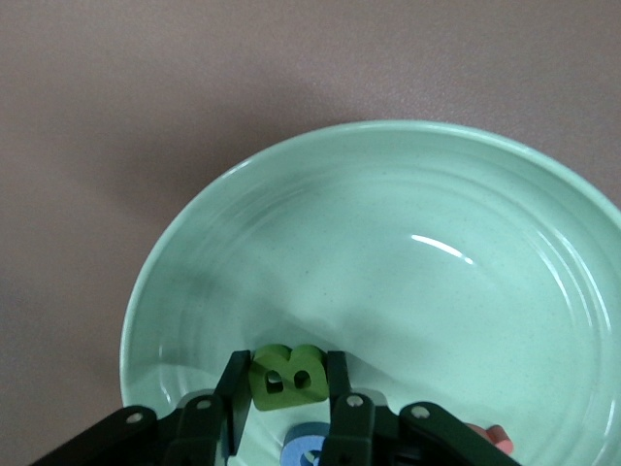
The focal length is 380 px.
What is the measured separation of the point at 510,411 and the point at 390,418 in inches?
2.88

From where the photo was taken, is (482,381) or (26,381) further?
(26,381)

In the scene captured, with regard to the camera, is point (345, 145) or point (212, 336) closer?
point (345, 145)

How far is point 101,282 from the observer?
0.529ft

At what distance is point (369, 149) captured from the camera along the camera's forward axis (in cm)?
12.5

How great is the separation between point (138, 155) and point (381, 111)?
9.6 centimetres

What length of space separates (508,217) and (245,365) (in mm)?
114

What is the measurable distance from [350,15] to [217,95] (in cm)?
5.6

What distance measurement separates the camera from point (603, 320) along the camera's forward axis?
0.452 feet

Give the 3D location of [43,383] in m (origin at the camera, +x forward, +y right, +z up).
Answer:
(0.175, -0.127, -0.070)

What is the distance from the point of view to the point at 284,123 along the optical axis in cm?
14.2

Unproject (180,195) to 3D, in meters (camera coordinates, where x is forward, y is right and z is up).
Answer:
(0.151, -0.053, 0.016)

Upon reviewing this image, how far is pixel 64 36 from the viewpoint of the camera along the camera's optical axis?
141mm

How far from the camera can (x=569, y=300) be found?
14.1 centimetres

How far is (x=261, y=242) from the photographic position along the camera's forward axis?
0.148 m

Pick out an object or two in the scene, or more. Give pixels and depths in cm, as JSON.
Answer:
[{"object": "green letter", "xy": [283, 377], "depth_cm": 14.7}, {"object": "mint green plate", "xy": [408, 282], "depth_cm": 14.8}]

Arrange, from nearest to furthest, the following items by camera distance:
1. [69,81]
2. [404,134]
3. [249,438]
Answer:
[404,134], [69,81], [249,438]

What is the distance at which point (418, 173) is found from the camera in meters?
0.134
